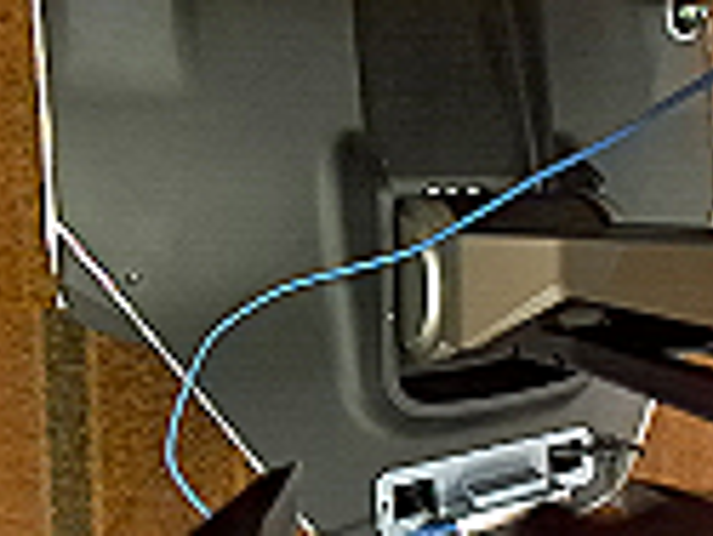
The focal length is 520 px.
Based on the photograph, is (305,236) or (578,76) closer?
(305,236)

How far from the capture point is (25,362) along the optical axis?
628 millimetres

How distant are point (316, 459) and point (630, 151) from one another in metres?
0.420

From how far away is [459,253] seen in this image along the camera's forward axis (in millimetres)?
318

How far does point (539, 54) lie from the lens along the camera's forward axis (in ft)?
1.583

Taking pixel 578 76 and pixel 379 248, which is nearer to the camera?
pixel 379 248

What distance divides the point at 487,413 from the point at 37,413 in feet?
1.751

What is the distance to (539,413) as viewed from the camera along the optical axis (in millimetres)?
470

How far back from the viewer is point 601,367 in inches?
9.66

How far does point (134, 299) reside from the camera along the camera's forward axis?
0.365m

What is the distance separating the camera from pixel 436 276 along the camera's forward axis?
0.335m

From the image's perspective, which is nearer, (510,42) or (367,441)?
(367,441)

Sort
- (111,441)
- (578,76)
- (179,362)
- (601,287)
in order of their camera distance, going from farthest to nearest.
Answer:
(111,441) > (578,76) > (179,362) > (601,287)

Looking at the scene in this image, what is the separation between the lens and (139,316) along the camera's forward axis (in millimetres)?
366

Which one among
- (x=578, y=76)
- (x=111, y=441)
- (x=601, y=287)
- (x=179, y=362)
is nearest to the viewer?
(x=601, y=287)

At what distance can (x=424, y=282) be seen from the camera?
0.340 m

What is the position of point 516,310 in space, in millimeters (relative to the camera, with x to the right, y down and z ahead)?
(89, 24, 283)

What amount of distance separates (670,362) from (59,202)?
37.4cm

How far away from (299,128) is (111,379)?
0.442 m

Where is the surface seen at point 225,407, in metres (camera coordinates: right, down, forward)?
(-0.094, 0.101, 0.378)

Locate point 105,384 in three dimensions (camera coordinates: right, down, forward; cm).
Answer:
(-31.1, 14.6, 65.5)

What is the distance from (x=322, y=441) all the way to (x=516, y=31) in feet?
1.378

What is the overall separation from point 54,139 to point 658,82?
0.552 m
